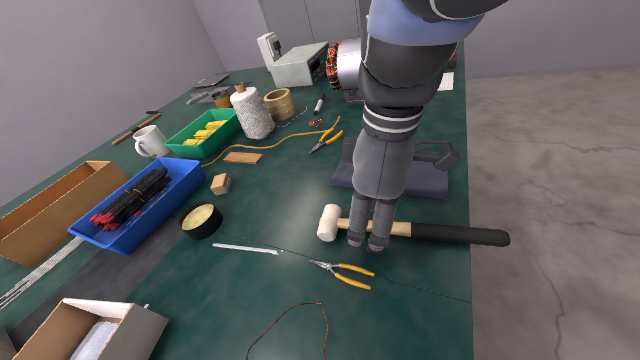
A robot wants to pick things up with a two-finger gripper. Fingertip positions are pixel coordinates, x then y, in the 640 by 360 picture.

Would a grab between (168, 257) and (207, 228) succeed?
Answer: No

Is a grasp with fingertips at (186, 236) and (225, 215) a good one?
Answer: Yes

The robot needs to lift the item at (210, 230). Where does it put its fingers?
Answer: [[190, 242], [225, 214]]

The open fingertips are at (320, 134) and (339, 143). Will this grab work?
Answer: Yes

